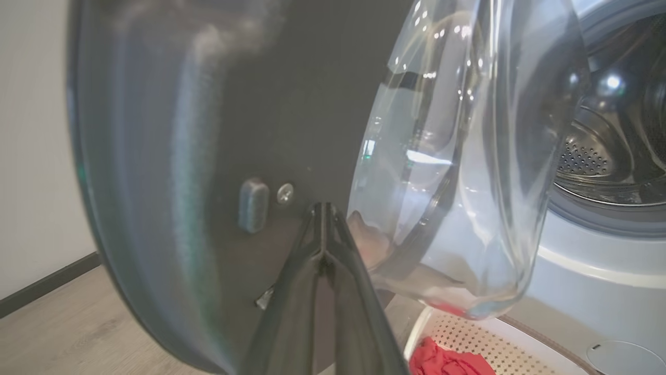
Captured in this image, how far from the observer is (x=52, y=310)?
22.56 inches

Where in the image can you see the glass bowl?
(458, 156)

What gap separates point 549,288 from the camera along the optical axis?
452 millimetres

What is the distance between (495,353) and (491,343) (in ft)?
0.072

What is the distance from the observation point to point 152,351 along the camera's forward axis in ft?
1.674

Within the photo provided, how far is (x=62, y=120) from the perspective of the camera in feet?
1.781

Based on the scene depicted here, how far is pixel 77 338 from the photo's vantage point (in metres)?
0.521

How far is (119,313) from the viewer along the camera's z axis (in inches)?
22.70

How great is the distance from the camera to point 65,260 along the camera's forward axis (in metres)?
0.644

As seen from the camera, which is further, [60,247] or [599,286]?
[60,247]

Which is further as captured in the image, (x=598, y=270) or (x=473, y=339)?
(x=473, y=339)

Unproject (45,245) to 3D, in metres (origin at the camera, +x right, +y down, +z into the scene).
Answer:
(-0.711, 0.164, 0.601)

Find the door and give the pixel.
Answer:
(234, 130)

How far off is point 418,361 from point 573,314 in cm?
30.3

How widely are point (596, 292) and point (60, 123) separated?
1.096 metres

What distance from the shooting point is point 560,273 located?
1.403 ft

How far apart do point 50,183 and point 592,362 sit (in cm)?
121.0

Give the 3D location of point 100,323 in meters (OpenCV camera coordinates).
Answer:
(-0.522, 0.326, 0.552)
